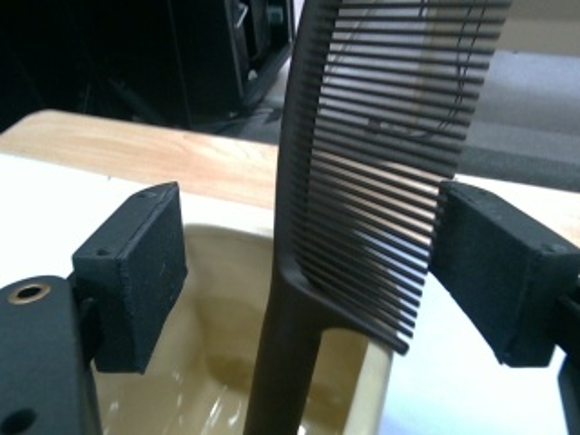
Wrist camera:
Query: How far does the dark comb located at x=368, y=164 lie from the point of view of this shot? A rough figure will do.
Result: 0.10 m from the camera.
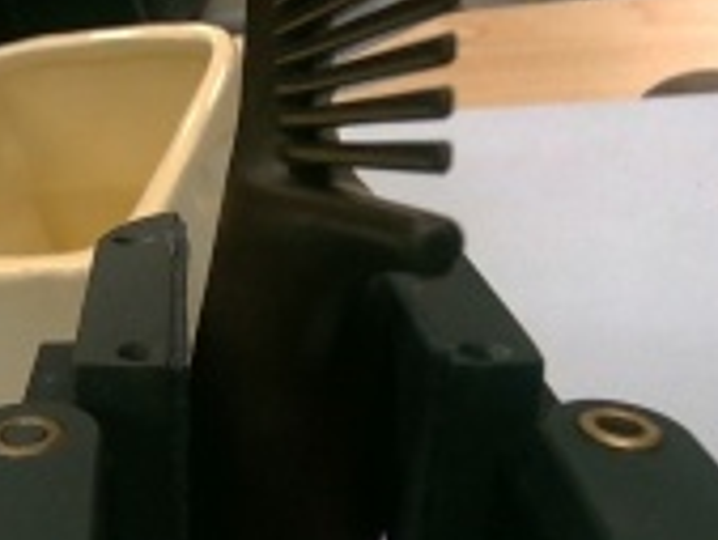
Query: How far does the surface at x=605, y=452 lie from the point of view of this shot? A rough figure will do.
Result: 0.08 m from the camera.
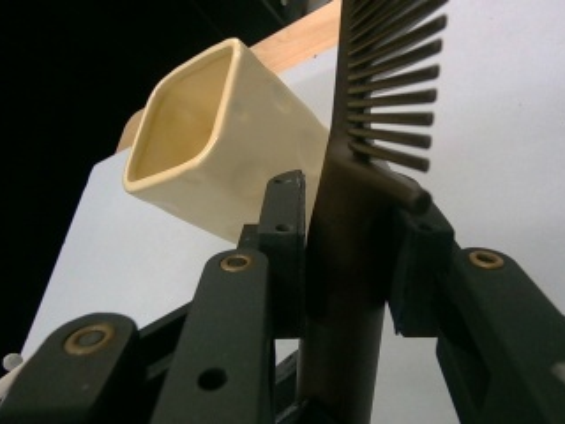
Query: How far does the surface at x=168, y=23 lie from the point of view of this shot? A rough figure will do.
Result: 1.30 m from the camera.
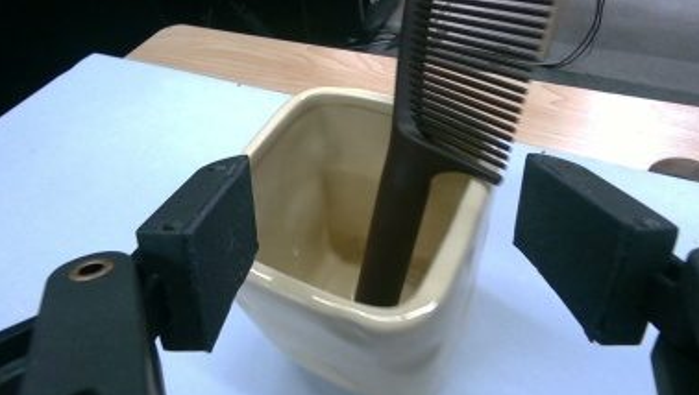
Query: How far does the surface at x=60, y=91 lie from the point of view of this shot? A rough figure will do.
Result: 0.39 m from the camera.
